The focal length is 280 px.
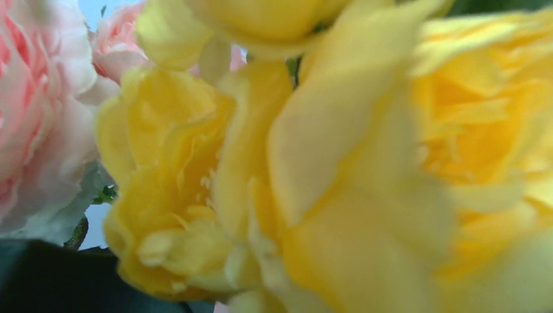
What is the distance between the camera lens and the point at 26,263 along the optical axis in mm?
32

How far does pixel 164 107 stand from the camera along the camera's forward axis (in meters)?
0.07

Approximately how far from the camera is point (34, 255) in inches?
1.29

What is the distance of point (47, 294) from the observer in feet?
0.11

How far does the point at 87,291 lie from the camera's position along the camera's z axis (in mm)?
40

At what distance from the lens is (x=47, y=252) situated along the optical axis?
0.111ft
